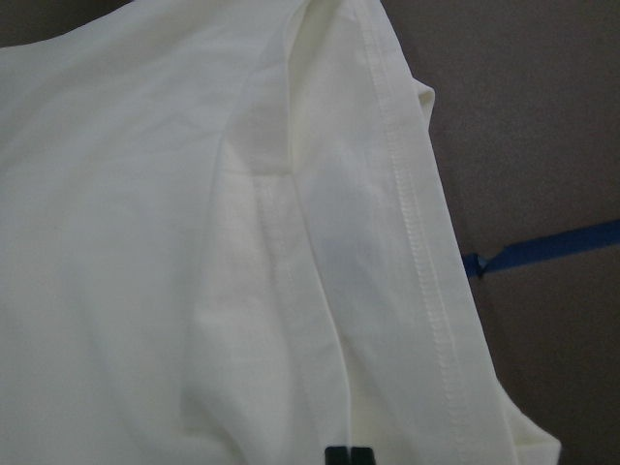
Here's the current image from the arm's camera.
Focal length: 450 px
If you measured straight from the surface at (249, 451) to the surface at (369, 240) with a ruler, what would you get?
(A) 0.099 meters
(B) 0.053 meters
(A) 0.099 meters

If you measured straight from the surface at (91, 90) to the surface at (462, 352) with a ruler, what would you get?
(A) 0.158 meters
(B) 0.293 meters
(B) 0.293 meters

If you measured straight from the surface at (68, 234) to the surface at (166, 15) with a ruler, what would you get?
(A) 0.296 meters
(B) 0.502 meters
(C) 0.853 meters
(D) 0.174 meters
(D) 0.174 meters

Which lies at the greater depth: the surface at (180, 246) or the surface at (91, 90)?
(A) the surface at (180, 246)
(B) the surface at (91, 90)
(B) the surface at (91, 90)

Is the surface at (166, 15) further back in the scene than the surface at (68, 234)?
(A) Yes
(B) No
(A) Yes

Find the distance between the surface at (369, 240) and the camera.
(A) 0.356 meters
(B) 0.629 meters
(C) 0.202 meters
(C) 0.202 meters

